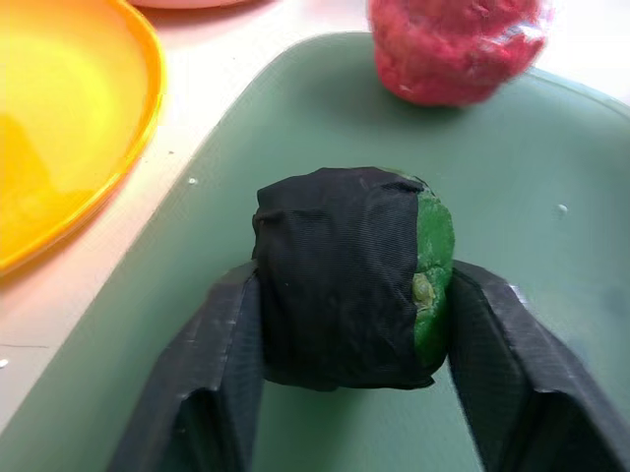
What's the z-distance of the point at (x=218, y=379) from the camera (cm)? 6.1cm
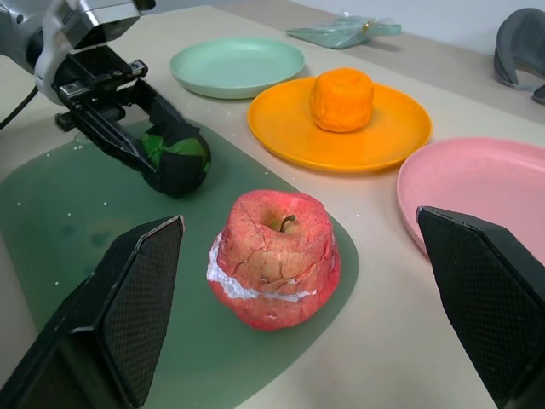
What's the z-distance of the point at (x=529, y=169) from the camera (cm)? 31.1cm
